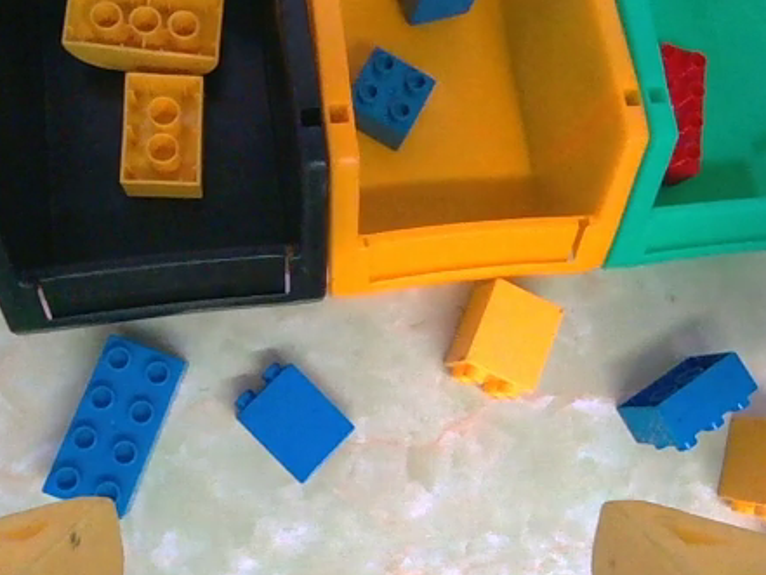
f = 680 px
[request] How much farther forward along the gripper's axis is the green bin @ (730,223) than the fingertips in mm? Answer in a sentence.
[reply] The forward offset of the green bin @ (730,223) from the gripper's fingertips along the gripper's axis is 206 mm.
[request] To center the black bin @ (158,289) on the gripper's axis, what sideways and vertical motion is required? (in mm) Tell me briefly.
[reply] You'd move 76 mm to the left and 57 mm down.
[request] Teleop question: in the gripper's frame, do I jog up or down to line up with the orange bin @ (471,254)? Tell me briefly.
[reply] Go down.
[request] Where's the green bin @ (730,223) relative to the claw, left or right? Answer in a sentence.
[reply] Relative to the end effector, the green bin @ (730,223) falls on the right.
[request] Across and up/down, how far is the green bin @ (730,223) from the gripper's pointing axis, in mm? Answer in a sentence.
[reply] Move the gripper 162 mm to the right and 52 mm down.
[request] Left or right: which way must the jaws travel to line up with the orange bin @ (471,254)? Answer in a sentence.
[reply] In this image, the orange bin @ (471,254) sits on the gripper's right.
